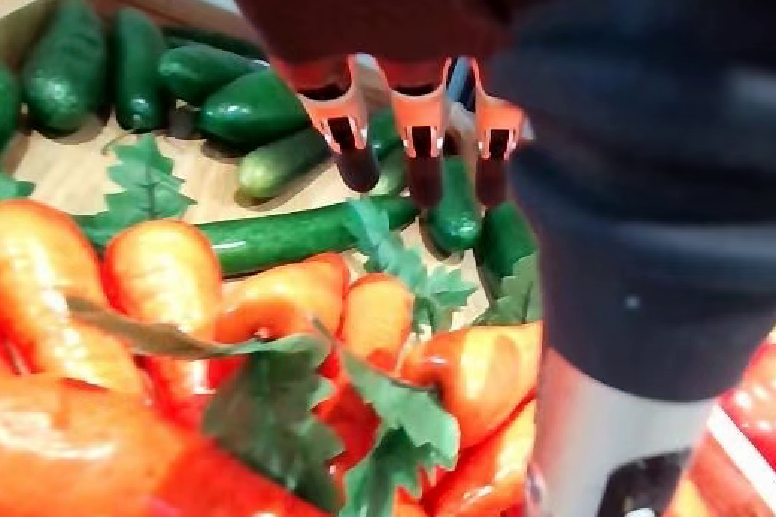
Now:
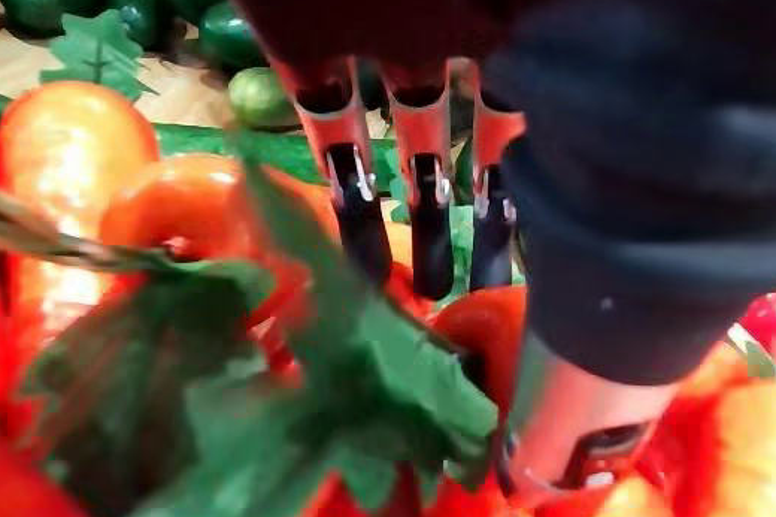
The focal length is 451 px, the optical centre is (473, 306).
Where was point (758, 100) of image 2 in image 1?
on the gripper
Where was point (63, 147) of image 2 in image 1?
[165, 278]
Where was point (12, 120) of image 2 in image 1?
[115, 258]
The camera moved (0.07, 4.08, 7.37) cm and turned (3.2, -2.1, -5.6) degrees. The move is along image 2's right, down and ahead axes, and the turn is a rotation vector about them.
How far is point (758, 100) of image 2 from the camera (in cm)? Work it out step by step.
Same point in image 1: it moves with the camera, so can't triangulate
Depth by eye ~ 4.4 cm
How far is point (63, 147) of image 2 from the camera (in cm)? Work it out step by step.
Same point in image 1: (165, 278)
Lens distortion: small
Corrected for the turn = (165, 278) rotated by (-3.2, 2.1, 5.6) degrees = (193, 275)
Disparity in x = 193 - 63 = 130 px
Pixels from centre = 193 - 473 = -280 px
Depth = (focal length * move right - pixels from centre * move ahead) / disparity = (451 * 0.07 - (-280) * 7.37) / 130 = (31.57 - (-2063.6)) / 130 = 2095.17 / 130 = 16.1 cm
